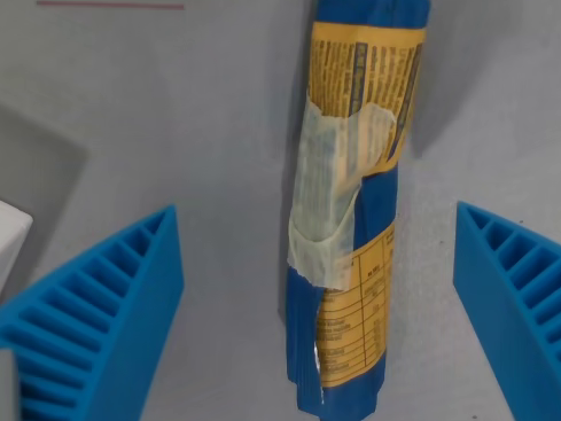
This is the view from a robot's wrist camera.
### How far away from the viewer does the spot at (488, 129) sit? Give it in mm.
227mm

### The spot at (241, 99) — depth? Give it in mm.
228mm

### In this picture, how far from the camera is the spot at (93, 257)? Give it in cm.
12cm

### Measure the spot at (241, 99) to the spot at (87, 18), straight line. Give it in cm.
5cm

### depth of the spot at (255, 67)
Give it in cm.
22cm

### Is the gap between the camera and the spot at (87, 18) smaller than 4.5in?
no

